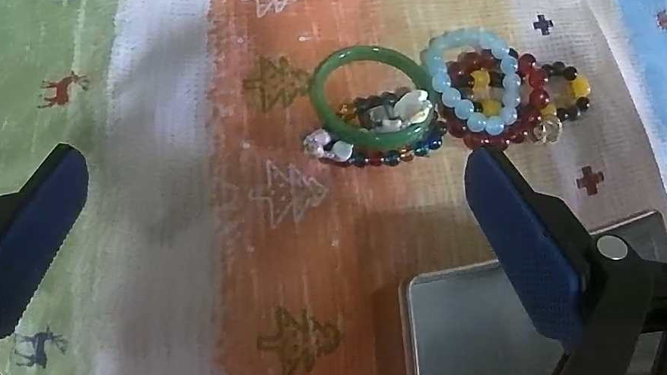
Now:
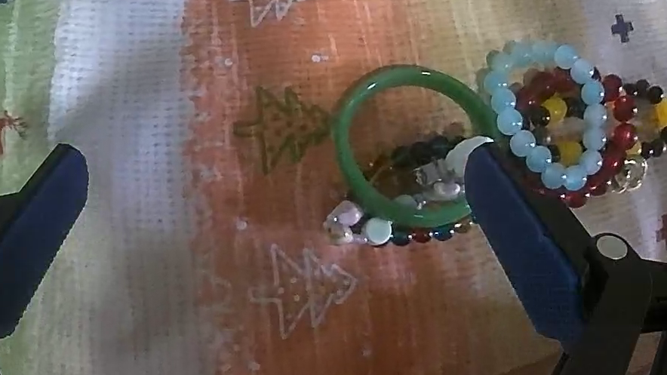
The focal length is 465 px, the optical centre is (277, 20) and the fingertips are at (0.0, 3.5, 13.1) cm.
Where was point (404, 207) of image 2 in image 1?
[362, 136]
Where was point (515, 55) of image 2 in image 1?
[449, 39]
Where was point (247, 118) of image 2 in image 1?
[252, 77]
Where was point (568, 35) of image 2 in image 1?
[496, 28]
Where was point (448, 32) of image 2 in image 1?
[401, 23]
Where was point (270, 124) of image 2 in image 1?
[268, 81]
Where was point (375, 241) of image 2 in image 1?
[340, 157]
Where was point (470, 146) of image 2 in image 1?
[413, 99]
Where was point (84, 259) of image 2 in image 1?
[128, 172]
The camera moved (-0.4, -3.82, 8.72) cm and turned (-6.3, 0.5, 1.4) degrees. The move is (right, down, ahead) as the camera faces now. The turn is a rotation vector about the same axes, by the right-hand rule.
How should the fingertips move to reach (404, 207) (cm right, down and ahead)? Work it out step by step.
In image 1: (362, 136)
Lens distortion: too large to triangulate
Depth by eye ≈ 16.2 cm
Right of the camera ≈ 4.8 cm
Down from the camera ≈ 7.1 cm
Offset = (right, down, depth) − fingertips = (4.8, 7.1, 16.2) − (0.0, 3.5, 13.1) = (4.8, 3.6, 3.1) cm
Between the fingers? no
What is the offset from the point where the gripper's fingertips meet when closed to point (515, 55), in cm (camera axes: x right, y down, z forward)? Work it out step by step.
In image 1: (449, 39)
Lens distortion: significant, but it mostly cancels in the depth
Without the rotation = (449, 39) rotated by (6.3, -0.5, -1.4) degrees = (445, -16)
Parallax in y = -16 − 55 = -71 px
Pixels from centre = -16 − 20 = -36 px
Depth = (focal length × move down − pixels from centre × move ahead) / parallax = (465 × (-3.82) − (-36) × 8.72) / (-71) = (-1776.3 − (-313.92)) / (-71) = -1462.38 / (-71) = 20.6 cm
Right of the camera ≈ 11.6 cm
Down from the camera ≈ 1.7 cm
Offset = (right, down, depth) − fingertips = (11.6, 1.7, 20.6) − (0.0, 3.5, 13.1) = (11.6, -1.8, 7.5) cm
Between the fingers? no
